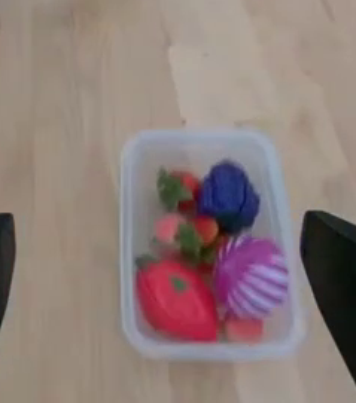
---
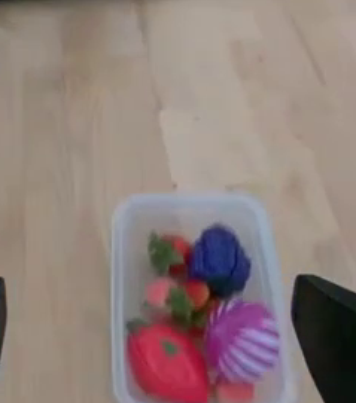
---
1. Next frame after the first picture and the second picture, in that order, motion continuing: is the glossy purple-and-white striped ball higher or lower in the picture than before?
Lower
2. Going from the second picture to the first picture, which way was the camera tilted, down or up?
Down
